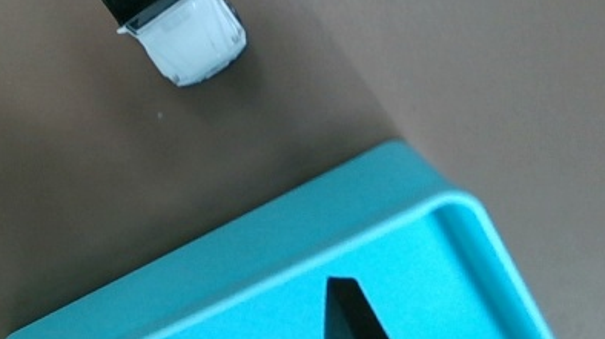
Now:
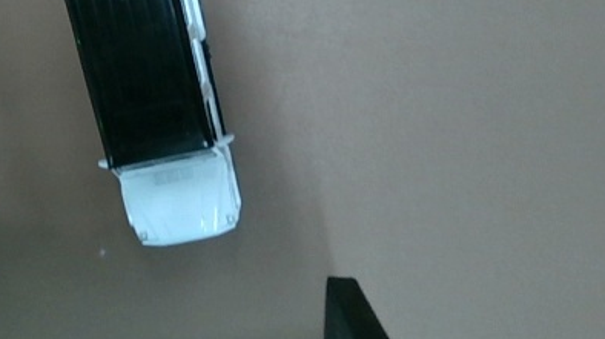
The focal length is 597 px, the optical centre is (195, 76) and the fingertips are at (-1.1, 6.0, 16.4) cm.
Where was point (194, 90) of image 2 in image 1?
out of view
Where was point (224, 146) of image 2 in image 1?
out of view
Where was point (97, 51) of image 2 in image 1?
out of view
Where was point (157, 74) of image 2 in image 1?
out of view
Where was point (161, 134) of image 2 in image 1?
out of view
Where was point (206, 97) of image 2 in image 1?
out of view
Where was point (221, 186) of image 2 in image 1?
[216, 13]
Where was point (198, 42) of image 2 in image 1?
out of view
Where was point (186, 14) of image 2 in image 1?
out of view
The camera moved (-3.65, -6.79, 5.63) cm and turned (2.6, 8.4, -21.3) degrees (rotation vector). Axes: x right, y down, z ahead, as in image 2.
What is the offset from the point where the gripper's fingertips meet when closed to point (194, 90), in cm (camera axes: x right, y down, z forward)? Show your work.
Same point in image 1: out of view, so can't triangulate
Depth ~ 23.0 cm
Right of the camera = (x - centre x) * depth / focal length = (194 - 195) * 23.0 / 597 = 0.0 cm
Down from the camera = (y - centre y) * depth / focal length = (90 - 76) * 23.0 / 597 = 0.5 cm
From the fingertips = (right, down, depth) - fingertips = (0.0, 0.5, 23.0) - (-1.1, 6.0, 16.4) = (1.1, -5.5, 6.6) cm
Between the fingers? no
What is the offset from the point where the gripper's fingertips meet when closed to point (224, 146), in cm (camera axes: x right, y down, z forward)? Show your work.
Same point in image 1: out of view, so can't triangulate
Depth ~ 26.0 cm
Right of the camera = (x - centre x) * depth / focal length = (224 - 195) * 26.0 / 597 = 1.3 cm
Down from the camera = (y - centre y) * depth / focal length = (146 - 76) * 26.0 / 597 = 3.0 cm
From the fingertips = (right, down, depth) - fingertips = (1.3, 3.0, 26.0) - (-1.1, 6.0, 16.4) = (2.4, -3.0, 9.6) cm
Between the fingers? no
